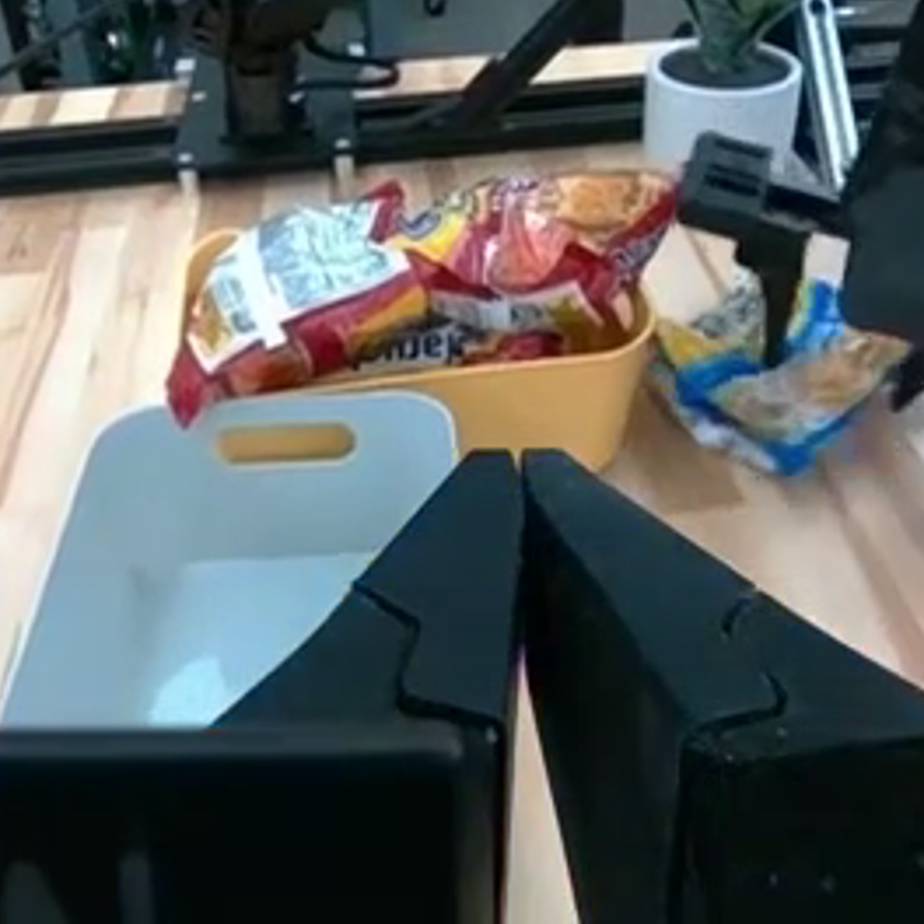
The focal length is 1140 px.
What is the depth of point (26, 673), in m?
0.360
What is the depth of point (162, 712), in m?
0.435
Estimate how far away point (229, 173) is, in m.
0.803
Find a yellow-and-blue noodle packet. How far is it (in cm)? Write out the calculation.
Pixel: (764, 414)
Endpoints: (701, 438), (830, 286)
Span in pixels = sqrt((830 - 701)^2 + (438 - 286)^2) = 199 px
Actual span: about 9.6 cm
Depth = focal length * actual span / span in pixels = 1140 * 9.6 / 199 = 55.0 cm
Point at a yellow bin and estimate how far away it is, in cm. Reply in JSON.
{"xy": [530, 404], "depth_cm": 48.3}
